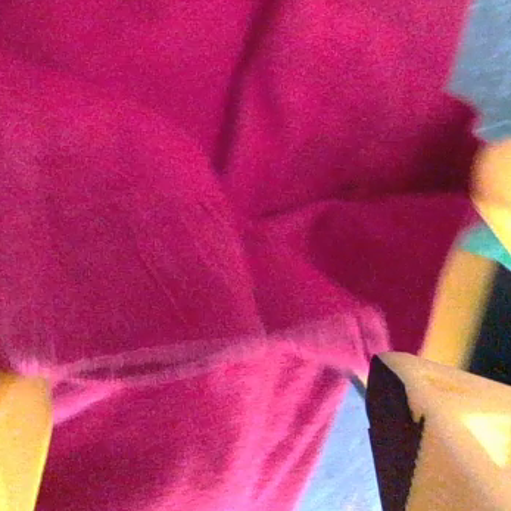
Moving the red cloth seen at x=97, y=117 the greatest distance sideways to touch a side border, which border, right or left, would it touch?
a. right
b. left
a.

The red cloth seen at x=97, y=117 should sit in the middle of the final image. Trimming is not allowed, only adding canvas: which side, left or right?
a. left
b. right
a.

